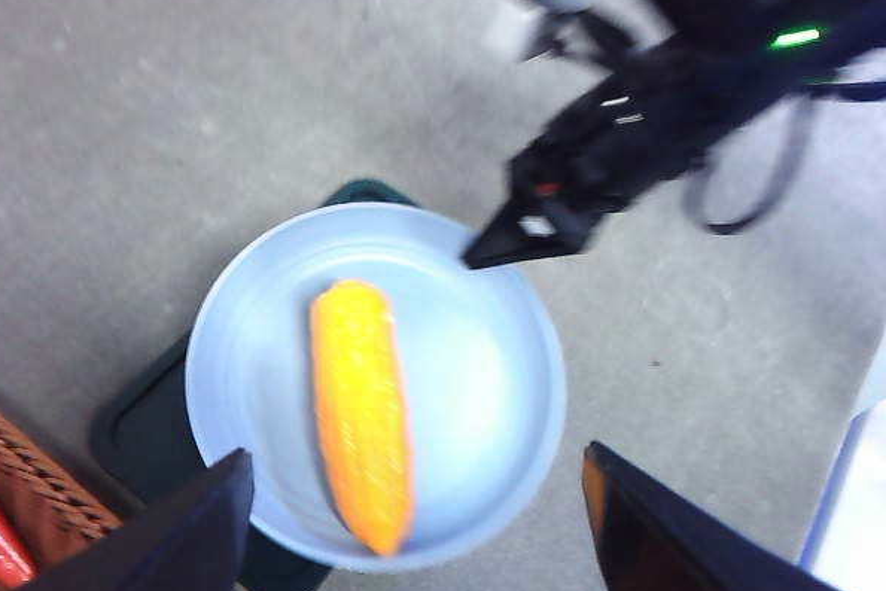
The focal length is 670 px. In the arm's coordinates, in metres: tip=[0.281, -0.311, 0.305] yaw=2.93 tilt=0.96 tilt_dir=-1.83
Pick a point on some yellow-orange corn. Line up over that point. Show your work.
Yellow-orange corn: at (361, 408)
Spot straight below the gripper: below the image
Error right in the image ≈ -0.018 m
Error up in the image ≈ 0.103 m
Image right, in the arm's axes = (cos(yaw), sin(yaw)) = (cos(2.93), sin(2.93)) = (-0.978, 0.210)
Image up, in the arm's axes = (-sin(yaw), cos(yaw)) = (-0.210, -0.978)
Move = error right × image right + error up × image up = -0.018 × (-0.978, 0.210) + 0.103 × (-0.210, -0.978) = (-0.004, -0.105) m
Goal = tip + move = (0.281, -0.311) + (-0.004, -0.105) = (0.277, -0.416) m
Length of the move = √((-0.004)² + (-0.105)²) = 0.105 m
Lined up to begin with (within 0.02 m)? 0.105 ≥ 0.02, so no
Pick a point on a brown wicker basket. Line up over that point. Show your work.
Brown wicker basket: at (57, 517)
Spot straight below the gripper: below the image
Error right in the image ≈ -0.162 m
Error up in the image ≈ 0.055 m
Image right, in the arm's axes = (cos(yaw), sin(yaw)) = (cos(2.93), sin(2.93)) = (-0.978, 0.210)
Image up, in the arm's axes = (-sin(yaw), cos(yaw)) = (-0.210, -0.978)
Move = error right × image right + error up × image up = -0.162 × (-0.978, 0.210) + 0.055 × (-0.210, -0.978) = (0.147, -0.088) m
Goal = tip + move = (0.281, -0.311) + (0.147, -0.088) = (0.428, -0.399) m
Length of the move = √(0.147² + (-0.088)²) = 0.171 m
Lined up to begin with (within 0.02 m)? 0.171 ≥ 0.02, so no
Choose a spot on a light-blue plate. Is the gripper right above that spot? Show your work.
Light-blue plate: at (477, 341)
Spot straight below the gripper: below the image
Error right in the image ≈ 0.049 m
Error up in the image ≈ 0.163 m
Image right, in the arm's axes = (cos(yaw), sin(yaw)) = (cos(2.93), sin(2.93)) = (-0.978, 0.210)
Image up, in the arm's axes = (-sin(yaw), cos(yaw)) = (-0.210, -0.978)
Move = error right × image right + error up × image up = 0.049 × (-0.978, 0.210) + 0.163 × (-0.210, -0.978) = (-0.082, -0.149) m
Goal = tip + move = (0.281, -0.311) + (-0.082, -0.149) = (0.199, -0.460) m
Length of the move = √((-0.082)² + (-0.149)²) = 0.170 m
Lined up (within 0.02 m)? 0.170 ≥ 0.02, so no
